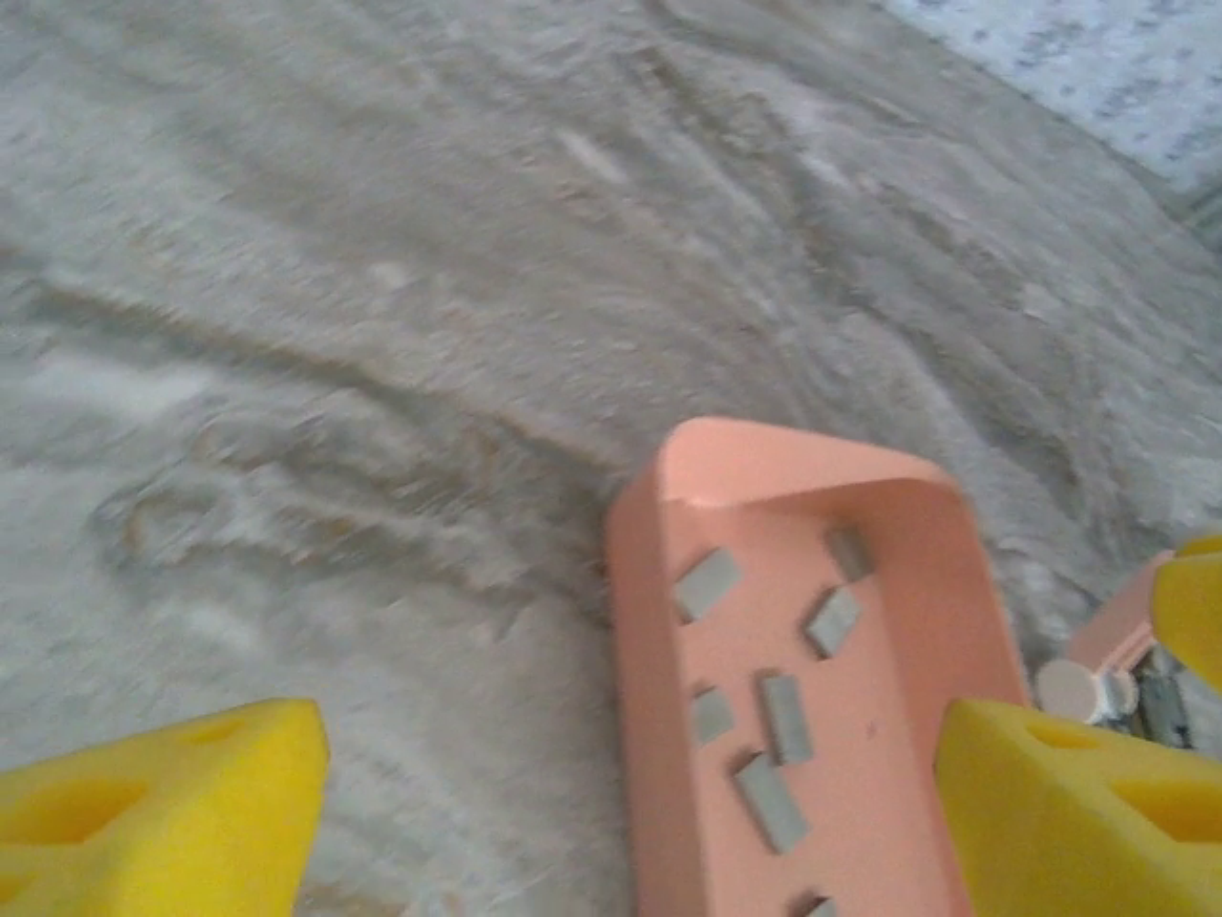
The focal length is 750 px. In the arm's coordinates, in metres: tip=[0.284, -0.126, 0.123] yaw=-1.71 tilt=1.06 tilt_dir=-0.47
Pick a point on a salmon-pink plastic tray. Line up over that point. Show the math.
Salmon-pink plastic tray: at (804, 597)
Where the gripper would land: (401, 810)
Offset right in the image ≈ 0.129 m
Offset up in the image ≈ 0.073 m
Image right, in the arm's axes = (cos(yaw), sin(yaw)) = (cos(-1.71), sin(-1.71)) = (-0.139, -0.990)
Image up, in the arm's axes = (-sin(yaw), cos(yaw)) = (0.990, -0.139)
Move = offset right × image right + offset up × image up = 0.129 × (-0.139, -0.990) + 0.073 × (0.990, -0.139) = (0.054, -0.138) m
New position = tip + move = (0.284, -0.126) + (0.054, -0.138) = (0.338, -0.264) m
Length of the move = √(0.054² + (-0.138)²) = 0.148 m
Lined up to begin with (within 0.02 m)? 0.148 ≥ 0.02, so no
